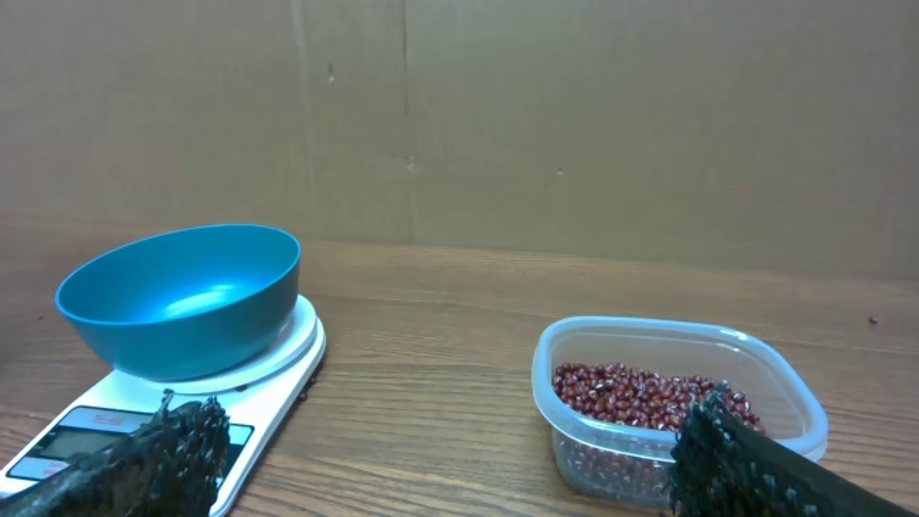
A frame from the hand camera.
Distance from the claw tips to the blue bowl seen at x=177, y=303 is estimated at 40.4 centimetres.
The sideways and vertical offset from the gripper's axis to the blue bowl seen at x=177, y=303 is 25.0 centimetres left and 13.9 centimetres down.
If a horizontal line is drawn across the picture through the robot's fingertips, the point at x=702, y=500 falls below it.
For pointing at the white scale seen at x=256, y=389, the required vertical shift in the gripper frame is down.
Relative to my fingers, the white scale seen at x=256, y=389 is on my left.
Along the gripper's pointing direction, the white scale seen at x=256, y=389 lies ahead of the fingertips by 20.1 centimetres.
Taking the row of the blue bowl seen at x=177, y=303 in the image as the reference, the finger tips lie below it.
